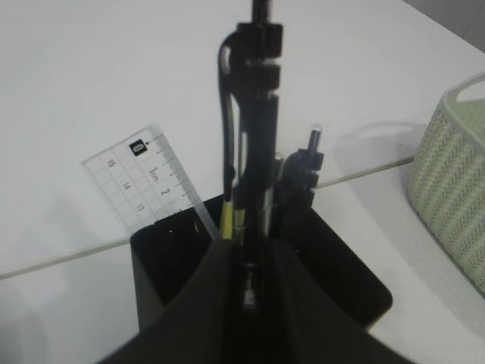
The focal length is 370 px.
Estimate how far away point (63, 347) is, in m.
0.201
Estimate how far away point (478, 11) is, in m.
1.169
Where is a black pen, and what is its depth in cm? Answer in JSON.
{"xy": [254, 145], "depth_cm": 9.4}
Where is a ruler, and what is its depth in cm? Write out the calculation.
Location: (148, 183)
Endpoints: (118, 217), (188, 177)
Apparent span = √((188 - 118)² + (217 - 177)²) = 81 px
Physical span ≈ 2.9 cm
Distance = focal length · physical span / apparent span = 370 · 2.9 / 81 = 13.2 cm
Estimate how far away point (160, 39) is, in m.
0.447
